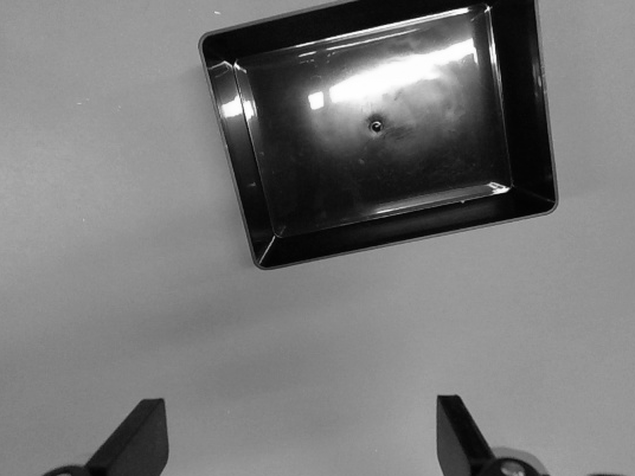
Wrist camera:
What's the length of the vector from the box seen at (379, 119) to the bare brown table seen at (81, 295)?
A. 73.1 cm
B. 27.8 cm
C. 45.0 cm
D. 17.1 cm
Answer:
C. 45.0 cm
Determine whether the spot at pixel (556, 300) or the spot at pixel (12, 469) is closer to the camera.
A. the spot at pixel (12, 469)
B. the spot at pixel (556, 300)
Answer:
B. the spot at pixel (556, 300)
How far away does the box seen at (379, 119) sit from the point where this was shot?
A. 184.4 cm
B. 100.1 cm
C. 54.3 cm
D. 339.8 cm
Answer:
C. 54.3 cm
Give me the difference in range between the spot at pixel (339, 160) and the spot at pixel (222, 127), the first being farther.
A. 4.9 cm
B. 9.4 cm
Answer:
B. 9.4 cm
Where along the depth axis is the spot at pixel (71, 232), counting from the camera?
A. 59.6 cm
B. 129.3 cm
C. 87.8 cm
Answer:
A. 59.6 cm
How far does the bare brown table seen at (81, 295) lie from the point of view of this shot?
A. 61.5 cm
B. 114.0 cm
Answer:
A. 61.5 cm
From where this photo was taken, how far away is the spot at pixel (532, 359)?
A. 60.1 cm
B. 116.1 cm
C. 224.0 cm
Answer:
A. 60.1 cm
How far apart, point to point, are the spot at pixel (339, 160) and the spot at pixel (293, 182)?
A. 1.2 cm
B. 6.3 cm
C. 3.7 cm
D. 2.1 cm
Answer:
B. 6.3 cm
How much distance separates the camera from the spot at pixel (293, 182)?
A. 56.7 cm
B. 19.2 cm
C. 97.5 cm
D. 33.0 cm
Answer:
A. 56.7 cm
